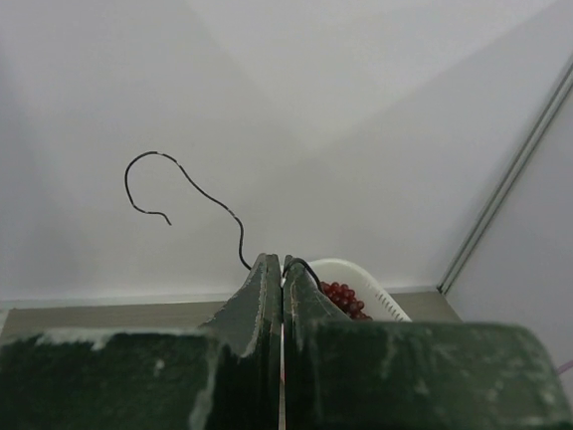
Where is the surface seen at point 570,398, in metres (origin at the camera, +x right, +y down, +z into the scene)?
(0.618, 0.399, 0.834)

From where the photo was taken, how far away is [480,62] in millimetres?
798

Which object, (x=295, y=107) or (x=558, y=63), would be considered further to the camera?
(x=558, y=63)

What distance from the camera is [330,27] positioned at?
0.679m

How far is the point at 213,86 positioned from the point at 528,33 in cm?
64.9

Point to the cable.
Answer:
[197, 187]

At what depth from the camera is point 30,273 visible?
0.792 metres

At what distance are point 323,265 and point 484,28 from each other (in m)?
0.595

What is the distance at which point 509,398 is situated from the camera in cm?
3.0

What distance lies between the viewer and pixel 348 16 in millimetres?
675

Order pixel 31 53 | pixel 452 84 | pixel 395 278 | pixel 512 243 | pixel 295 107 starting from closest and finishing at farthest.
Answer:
pixel 31 53, pixel 295 107, pixel 452 84, pixel 512 243, pixel 395 278

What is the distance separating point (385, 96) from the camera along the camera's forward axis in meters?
0.784

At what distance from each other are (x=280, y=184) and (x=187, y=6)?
0.377 meters

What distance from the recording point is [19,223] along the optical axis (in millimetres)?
730

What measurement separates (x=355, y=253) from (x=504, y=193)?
421 millimetres

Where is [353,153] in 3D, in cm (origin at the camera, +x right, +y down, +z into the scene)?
(14.5, -13.2, 84.4)

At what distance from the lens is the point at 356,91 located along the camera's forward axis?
0.762 metres

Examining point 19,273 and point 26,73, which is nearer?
point 26,73
